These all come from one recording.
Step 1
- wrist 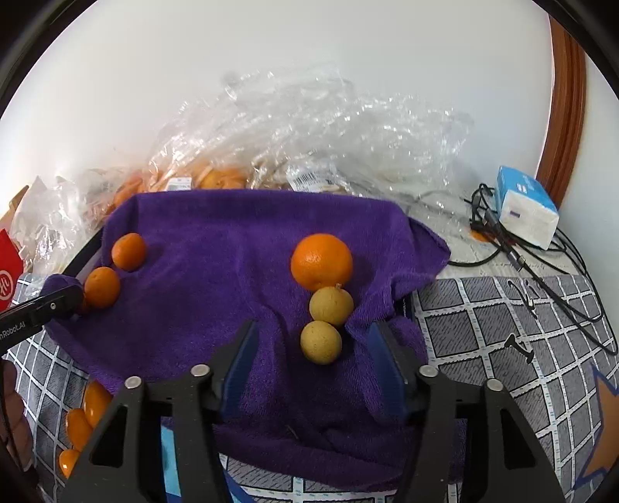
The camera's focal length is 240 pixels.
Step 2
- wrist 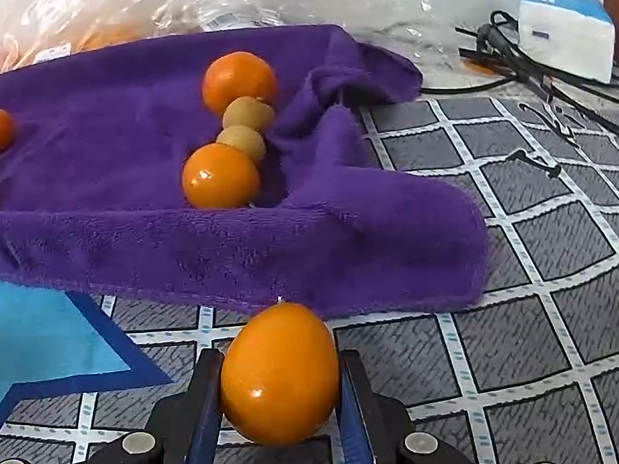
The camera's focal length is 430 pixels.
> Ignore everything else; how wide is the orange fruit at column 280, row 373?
To fit around the orange fruit at column 280, row 373, the fingers should spread 30 millimeters.
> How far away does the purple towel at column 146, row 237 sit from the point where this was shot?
As far as I can tell, the purple towel at column 146, row 237 is 144 millimeters from the camera.
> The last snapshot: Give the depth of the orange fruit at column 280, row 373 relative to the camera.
The distance between the camera and the orange fruit at column 280, row 373 comes out to 101 millimeters.
